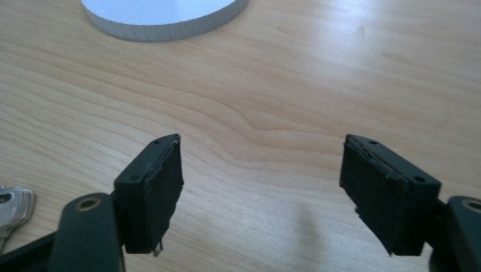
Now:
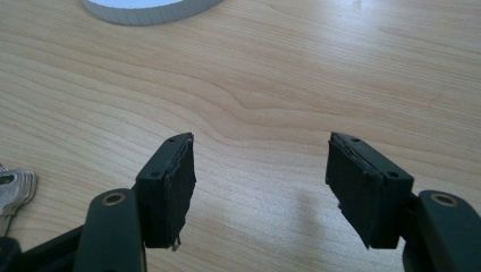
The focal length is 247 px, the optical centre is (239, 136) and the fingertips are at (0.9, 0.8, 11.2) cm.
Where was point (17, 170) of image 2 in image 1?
[14, 188]
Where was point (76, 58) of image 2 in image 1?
[81, 72]
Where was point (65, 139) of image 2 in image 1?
[66, 156]
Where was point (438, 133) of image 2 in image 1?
[447, 159]
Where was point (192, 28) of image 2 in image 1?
[200, 47]
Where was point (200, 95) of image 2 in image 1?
[209, 114]
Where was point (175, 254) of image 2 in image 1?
out of view
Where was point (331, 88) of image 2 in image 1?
[340, 112]
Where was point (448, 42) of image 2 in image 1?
[450, 70]
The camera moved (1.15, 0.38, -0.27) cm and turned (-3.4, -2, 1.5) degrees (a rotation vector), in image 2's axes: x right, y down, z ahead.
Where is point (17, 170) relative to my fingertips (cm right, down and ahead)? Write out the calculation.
Match in image 1: (14, 188)
Lens distortion: small
Without the rotation = (14, 188) rotated by (3.4, 2, -1.5) degrees = (33, 177)
Disparity in x = 33 - 17 = 16 px
Pixels from centre = 33 - 239 = -206 px
Depth = (focal length * move right - pixels from centre * move ahead) / disparity = (247 * 1.15 - (-206) * (-0.27)) / 16 = (284.05 - 55.62) / 16 = 228.43 / 16 = 14.3 cm
Right of the camera = (x - centre x) * depth / focal length = (17 - 239) * 14.3 / 247 = -12.9 cm
Down from the camera = (y - centre y) * depth / focal length = (170 - 136) * 14.3 / 247 = 2.0 cm
From the fingertips = (right, down, depth) - fingertips = (-12.9, 2.0, 14.3) - (0.9, 0.8, 11.2) = (-13.8, 1.2, 3.1) cm
Between the fingers? no
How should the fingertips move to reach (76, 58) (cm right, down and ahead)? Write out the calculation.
Match in image 1: (81, 72)
Lens distortion: small
Without the rotation = (81, 72) rotated by (3.4, 2, -1.5) degrees = (89, 62)
Disparity in x = 89 - 76 = 13 px
Pixels from centre = 89 - 239 = -150 px
Depth = (focal length * move right - pixels from centre * move ahead) / disparity = (247 * 1.15 - (-150) * (-0.27)) / 13 = (284.05 - 40.5) / 13 = 243.55 / 13 = 18.7 cm
Right of the camera = (x - centre x) * depth / focal length = (76 - 239) * 18.7 / 247 = -12.3 cm
Down from the camera = (y - centre y) * depth / focal length = (58 - 136) * 18.7 / 247 = -5.9 cm
From the fingertips = (right, down, depth) - fingertips = (-12.3, -5.9, 18.7) - (0.9, 0.8, 11.2) = (-13.2, -6.7, 7.5) cm
Between the fingers? no
